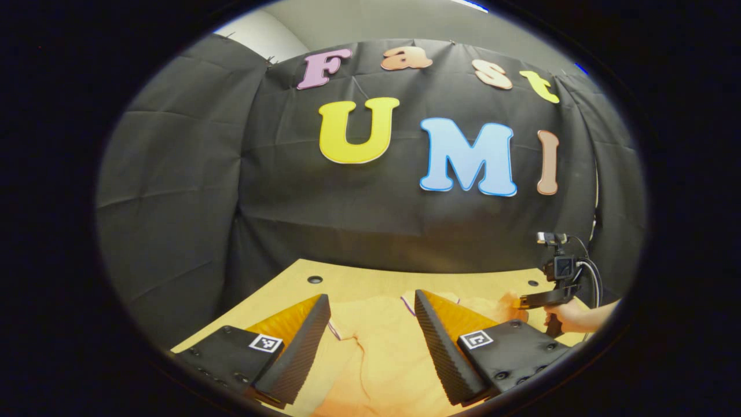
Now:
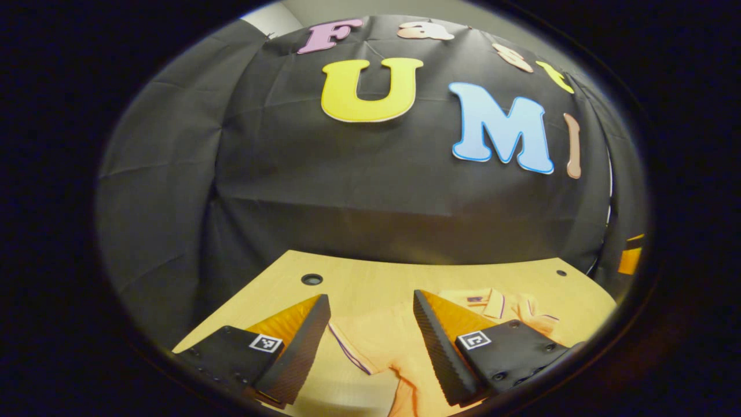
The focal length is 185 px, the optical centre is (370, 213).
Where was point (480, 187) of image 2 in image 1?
[445, 211]
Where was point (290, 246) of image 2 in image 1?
[300, 256]
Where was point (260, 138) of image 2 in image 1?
[275, 172]
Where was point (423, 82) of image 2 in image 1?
[400, 119]
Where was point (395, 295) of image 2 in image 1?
[370, 292]
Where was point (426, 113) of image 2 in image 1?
[402, 151]
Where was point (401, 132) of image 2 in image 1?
[383, 167]
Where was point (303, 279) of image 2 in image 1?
[308, 279]
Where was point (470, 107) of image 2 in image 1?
[438, 142]
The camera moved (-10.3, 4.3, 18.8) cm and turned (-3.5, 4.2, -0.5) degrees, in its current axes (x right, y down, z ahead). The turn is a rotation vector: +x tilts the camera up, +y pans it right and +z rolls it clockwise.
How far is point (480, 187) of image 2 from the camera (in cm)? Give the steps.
Match in image 1: (445, 211)
Lens distortion: too large to triangulate
Estimated depth ≈ 49.6 cm
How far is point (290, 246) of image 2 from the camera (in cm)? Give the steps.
Match in image 1: (300, 256)
Lens distortion: too large to triangulate
Estimated depth ≈ 60.3 cm
